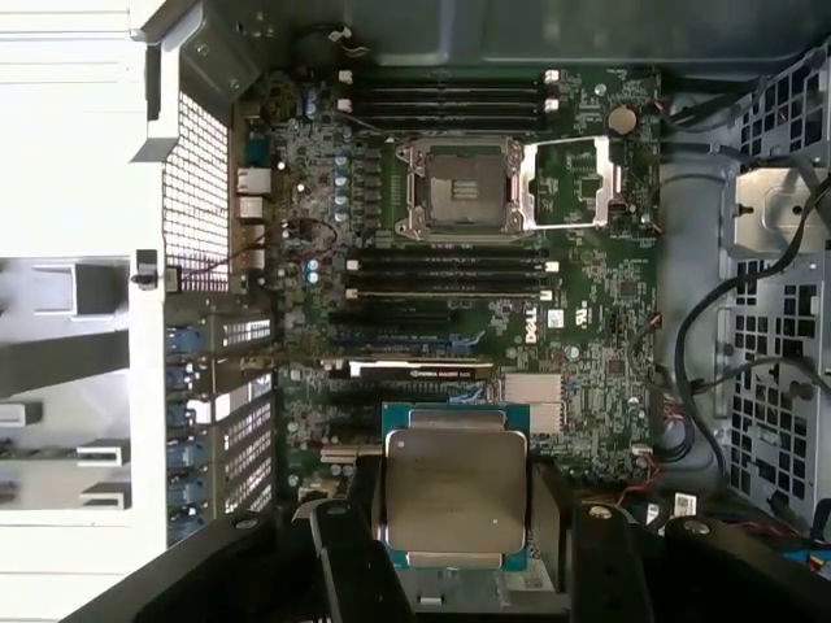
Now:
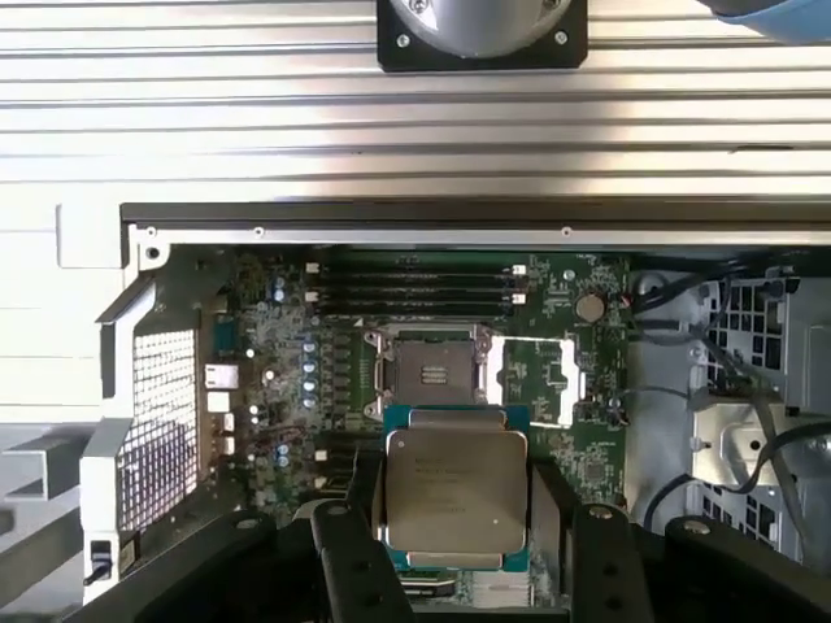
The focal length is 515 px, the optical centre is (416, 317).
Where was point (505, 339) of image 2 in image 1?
[538, 145]
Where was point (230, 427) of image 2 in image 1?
[261, 239]
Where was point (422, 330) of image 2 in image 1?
[454, 145]
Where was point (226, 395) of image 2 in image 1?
[259, 200]
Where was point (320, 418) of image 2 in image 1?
[350, 236]
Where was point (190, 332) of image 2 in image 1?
[223, 131]
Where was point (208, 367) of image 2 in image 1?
[240, 172]
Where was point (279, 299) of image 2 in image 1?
[311, 114]
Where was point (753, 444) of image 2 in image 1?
[796, 209]
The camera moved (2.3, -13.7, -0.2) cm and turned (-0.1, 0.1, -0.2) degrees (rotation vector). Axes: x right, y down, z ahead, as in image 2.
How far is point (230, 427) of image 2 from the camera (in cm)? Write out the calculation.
In image 1: (261, 239)
Lens distortion: small
Without the rotation = (261, 239) rotated by (0.1, -0.1, 0.2) degrees = (260, 237)
Shift in y = 237 - 427 = -190 px
Pixels from centre = 237 - 317 = -80 px
Depth = (focal length * move down - pixels from centre * move ahead) / shift = (515 * (-13.7) - (-80) * (-0.2)) / (-190) = (-7055.5 - 16) / (-190) = -7071.5 / (-190) = 37.2 cm
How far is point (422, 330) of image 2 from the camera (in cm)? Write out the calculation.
In image 1: (454, 145)
Lens distortion: small
Without the rotation = (454, 145) rotated by (0.1, -0.1, 0.2) degrees = (454, 144)
Shift in y = 144 - 330 = -186 px
Pixels from centre = 144 - 317 = -173 px
Depth = (focal length * move down - pixels from centre * move ahead) / shift = (515 * (-13.7) - (-173) * (-0.2)) / (-186) = (-7055.5 - 34.6) / (-186) = -7090.1 / (-186) = 38.1 cm
